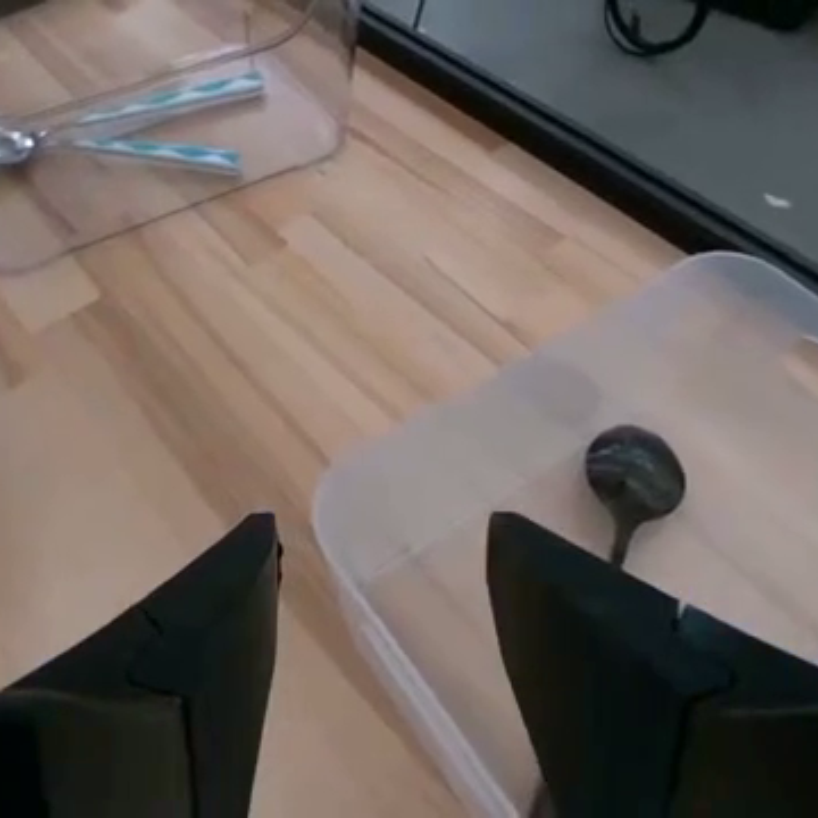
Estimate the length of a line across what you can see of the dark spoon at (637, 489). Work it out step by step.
Real size ≈ 3.7 cm
Endpoints: (600, 501), (685, 476)
Apparent size = √((685 − 600)² + (501 − 476)²) = 89 px
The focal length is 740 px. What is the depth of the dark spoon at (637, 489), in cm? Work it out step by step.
Distance = focal length × real size ÷ apparent size = 740 × 3.7 ÷ 89 = 30.8 cm
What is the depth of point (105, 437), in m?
0.333
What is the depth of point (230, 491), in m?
0.315
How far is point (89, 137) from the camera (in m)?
0.438
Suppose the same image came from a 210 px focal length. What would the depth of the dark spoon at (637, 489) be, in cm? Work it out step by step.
Distance = focal length × real size ÷ apparent size = 210 × 3.7 ÷ 89 = 8.7 cm
